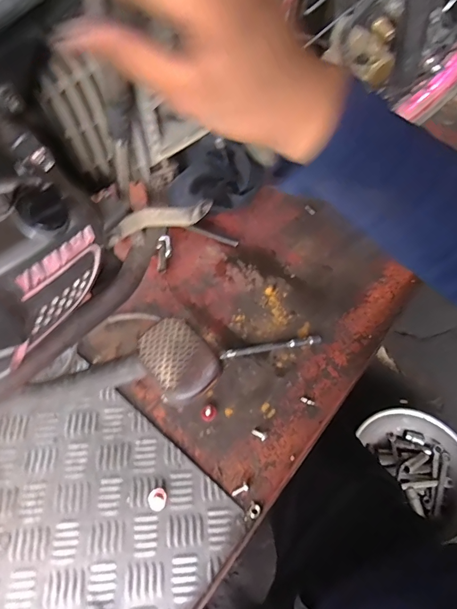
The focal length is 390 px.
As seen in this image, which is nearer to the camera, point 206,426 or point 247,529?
point 247,529

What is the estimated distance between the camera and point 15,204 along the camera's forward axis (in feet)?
0.739

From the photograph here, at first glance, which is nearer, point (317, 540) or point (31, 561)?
point (31, 561)

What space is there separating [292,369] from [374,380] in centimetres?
63.2

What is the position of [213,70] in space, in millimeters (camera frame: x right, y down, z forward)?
(-7, -106, 176)

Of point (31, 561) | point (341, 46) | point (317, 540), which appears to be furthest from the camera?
point (317, 540)

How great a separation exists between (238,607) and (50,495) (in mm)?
505

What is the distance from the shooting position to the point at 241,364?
55.2 cm

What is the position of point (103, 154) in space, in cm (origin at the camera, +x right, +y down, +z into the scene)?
(-10.3, -12.4, 32.0)

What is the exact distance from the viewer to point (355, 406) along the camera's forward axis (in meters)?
1.150

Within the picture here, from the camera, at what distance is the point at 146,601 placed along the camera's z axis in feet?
1.322

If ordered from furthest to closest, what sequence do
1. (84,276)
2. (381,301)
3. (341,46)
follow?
(381,301)
(341,46)
(84,276)

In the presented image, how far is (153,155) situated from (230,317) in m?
0.303

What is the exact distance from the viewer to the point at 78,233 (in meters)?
0.255

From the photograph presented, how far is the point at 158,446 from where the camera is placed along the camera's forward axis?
487mm

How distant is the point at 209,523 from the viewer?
0.444m

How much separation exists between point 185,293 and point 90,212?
1.155ft

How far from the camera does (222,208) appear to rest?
2.245 ft

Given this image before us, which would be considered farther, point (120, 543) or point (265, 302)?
point (265, 302)

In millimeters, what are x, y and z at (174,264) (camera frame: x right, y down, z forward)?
(-91, -67, 652)

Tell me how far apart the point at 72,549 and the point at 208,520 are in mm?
152

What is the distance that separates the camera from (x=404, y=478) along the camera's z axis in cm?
82.3

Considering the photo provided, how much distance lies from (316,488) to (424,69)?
63.0cm
